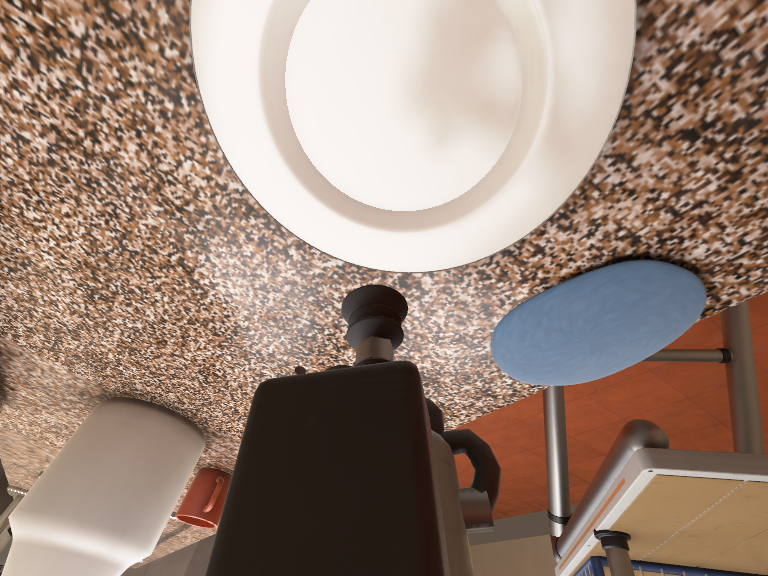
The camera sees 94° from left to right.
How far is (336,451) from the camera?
0.055 metres

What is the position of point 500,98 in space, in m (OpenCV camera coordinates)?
(0.073, -0.118, 0.225)

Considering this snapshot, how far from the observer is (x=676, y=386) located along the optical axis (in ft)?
5.948

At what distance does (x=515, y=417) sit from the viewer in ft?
7.281

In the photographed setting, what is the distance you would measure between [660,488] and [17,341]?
0.897m

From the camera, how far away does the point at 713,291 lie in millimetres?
306

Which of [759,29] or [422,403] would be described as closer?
[422,403]

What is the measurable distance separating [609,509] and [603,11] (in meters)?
0.613

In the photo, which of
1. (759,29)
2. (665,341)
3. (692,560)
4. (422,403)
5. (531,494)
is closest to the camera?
(422,403)

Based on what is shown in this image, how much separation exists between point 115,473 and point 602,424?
2.396m

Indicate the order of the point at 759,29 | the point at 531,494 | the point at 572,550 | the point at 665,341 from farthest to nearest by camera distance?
the point at 531,494 → the point at 572,550 → the point at 665,341 → the point at 759,29

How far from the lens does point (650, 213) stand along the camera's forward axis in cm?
26.7

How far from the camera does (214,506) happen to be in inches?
29.79

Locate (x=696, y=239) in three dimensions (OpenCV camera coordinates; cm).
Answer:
(23.9, -3.7, 27.6)

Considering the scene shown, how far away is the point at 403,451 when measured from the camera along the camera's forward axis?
0.175 ft

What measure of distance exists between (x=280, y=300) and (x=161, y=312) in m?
0.163

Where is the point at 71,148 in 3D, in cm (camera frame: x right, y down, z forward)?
(-25.7, -11.5, 29.7)

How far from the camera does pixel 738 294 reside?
1.000ft

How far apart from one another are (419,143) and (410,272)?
107mm

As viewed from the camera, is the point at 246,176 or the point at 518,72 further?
the point at 246,176

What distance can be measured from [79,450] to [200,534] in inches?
42.02

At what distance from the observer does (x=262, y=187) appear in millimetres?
278

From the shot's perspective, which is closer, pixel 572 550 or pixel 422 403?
pixel 422 403
